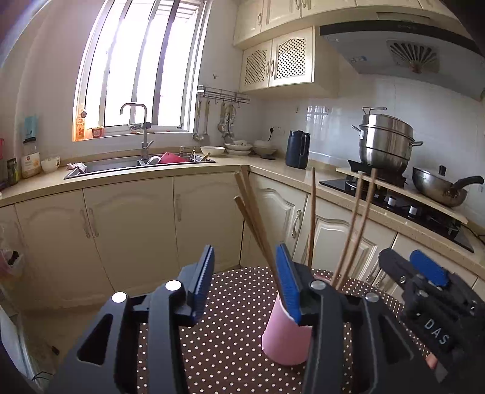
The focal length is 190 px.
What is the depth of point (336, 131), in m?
1.160
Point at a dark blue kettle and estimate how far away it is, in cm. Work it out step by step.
Position in the image: (298, 148)
Edge pixels: (286, 148), (309, 151)
Apparent span = √((309 - 286)² + (151 - 148)²) = 23 px
Real span ≈ 14.2 cm
Distance = focal length · real span / apparent span = 190 · 14.2 / 23 = 117.3 cm
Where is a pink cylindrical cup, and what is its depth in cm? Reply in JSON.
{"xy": [286, 336], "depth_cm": 15.9}
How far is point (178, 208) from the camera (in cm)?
88.0
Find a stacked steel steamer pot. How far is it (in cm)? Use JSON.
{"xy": [385, 142], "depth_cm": 60.5}
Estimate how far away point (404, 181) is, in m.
0.585
